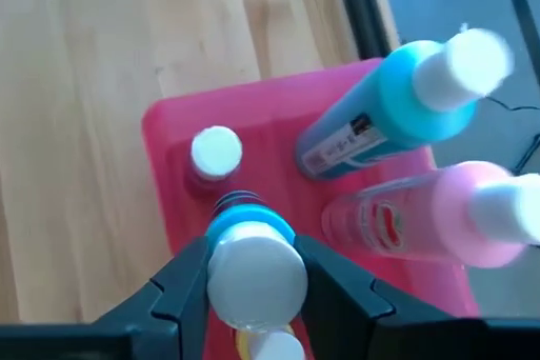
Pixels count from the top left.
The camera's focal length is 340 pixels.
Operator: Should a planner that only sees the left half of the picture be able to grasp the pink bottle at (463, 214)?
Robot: No
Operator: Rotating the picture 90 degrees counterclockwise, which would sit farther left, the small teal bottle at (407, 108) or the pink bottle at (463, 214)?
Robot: The small teal bottle
